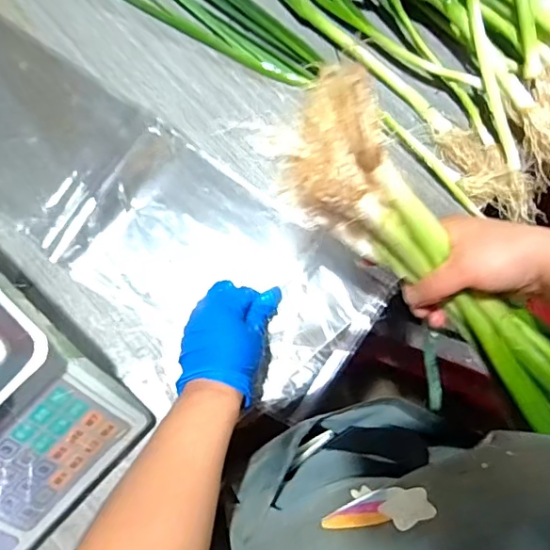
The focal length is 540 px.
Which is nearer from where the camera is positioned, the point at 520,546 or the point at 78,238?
the point at 520,546

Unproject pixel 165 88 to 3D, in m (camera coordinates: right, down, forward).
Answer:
(-0.119, -0.203, 0.586)

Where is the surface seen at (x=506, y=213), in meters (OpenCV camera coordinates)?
(0.235, -0.063, 0.550)

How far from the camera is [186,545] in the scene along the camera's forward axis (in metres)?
0.330

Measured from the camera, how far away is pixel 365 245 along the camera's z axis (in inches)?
16.26

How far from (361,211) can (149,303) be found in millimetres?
253

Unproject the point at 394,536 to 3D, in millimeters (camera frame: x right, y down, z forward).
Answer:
(49, 107, 221)

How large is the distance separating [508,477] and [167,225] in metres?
0.405

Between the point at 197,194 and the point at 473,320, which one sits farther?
the point at 197,194

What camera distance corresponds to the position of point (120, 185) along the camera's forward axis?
1.826ft

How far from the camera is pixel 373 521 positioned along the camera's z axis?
0.229 meters

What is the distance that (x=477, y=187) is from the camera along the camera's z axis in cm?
54.3

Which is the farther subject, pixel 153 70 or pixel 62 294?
pixel 153 70

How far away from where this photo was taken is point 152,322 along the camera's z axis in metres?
0.529

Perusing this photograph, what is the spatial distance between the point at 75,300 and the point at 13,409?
142 millimetres

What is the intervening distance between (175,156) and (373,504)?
423mm

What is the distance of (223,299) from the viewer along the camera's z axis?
1.573 feet

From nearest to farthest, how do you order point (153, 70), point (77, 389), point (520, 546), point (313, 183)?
point (520, 546)
point (313, 183)
point (77, 389)
point (153, 70)

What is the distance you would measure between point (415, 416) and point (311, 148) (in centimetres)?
21.8

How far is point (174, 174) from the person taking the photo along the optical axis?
561 millimetres

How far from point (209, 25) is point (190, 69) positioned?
0.058m

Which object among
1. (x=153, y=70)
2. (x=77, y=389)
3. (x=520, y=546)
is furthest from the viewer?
(x=153, y=70)

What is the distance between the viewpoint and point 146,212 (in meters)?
0.552
